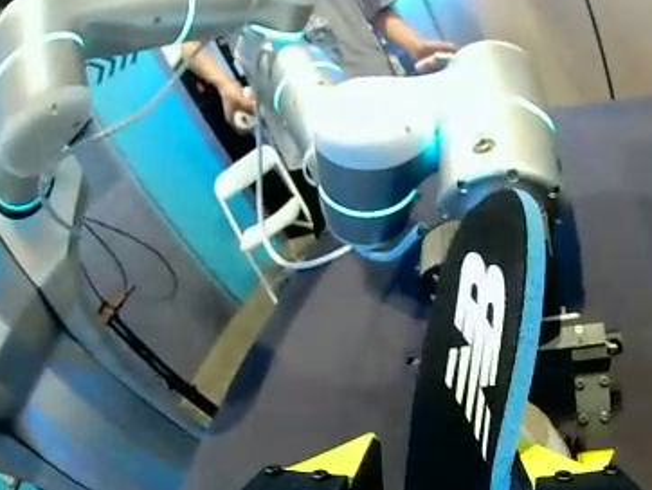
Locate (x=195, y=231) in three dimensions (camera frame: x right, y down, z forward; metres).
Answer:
(-0.893, -0.111, 2.474)

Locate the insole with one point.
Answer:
(472, 344)

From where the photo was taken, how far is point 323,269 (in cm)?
56.7

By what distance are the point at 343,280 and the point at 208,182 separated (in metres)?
2.302

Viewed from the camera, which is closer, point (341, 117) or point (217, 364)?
point (341, 117)

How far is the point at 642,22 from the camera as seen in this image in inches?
36.83

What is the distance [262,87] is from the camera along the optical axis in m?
0.560

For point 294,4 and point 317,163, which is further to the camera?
point 294,4

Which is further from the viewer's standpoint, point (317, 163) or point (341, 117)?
point (317, 163)

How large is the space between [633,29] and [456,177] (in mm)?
1571

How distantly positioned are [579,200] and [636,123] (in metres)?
0.240

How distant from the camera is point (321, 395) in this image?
364 mm

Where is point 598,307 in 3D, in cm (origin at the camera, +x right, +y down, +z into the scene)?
(22.0, 4.7, 24.9)

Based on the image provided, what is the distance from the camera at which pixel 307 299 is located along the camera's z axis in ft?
1.729

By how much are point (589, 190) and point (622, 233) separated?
0.097 m

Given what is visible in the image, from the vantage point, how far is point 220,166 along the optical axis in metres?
2.660

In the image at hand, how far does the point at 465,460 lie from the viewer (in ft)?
0.260

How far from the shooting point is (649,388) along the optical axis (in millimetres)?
172
